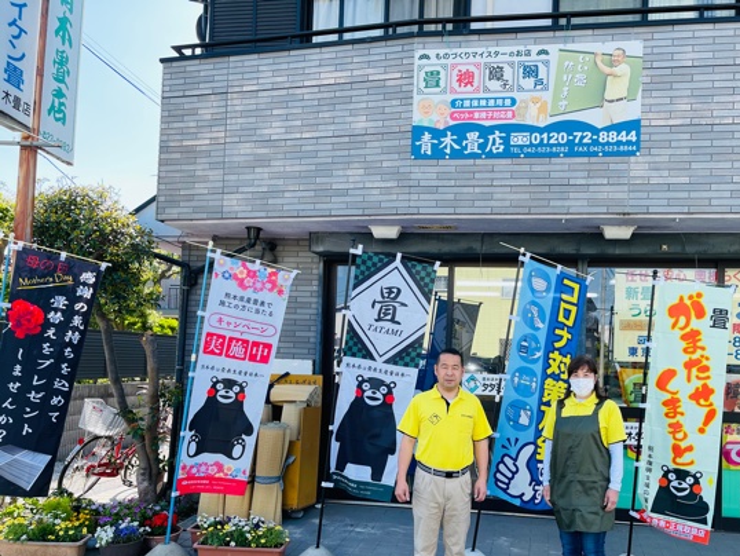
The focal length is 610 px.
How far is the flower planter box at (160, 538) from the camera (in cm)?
617.2
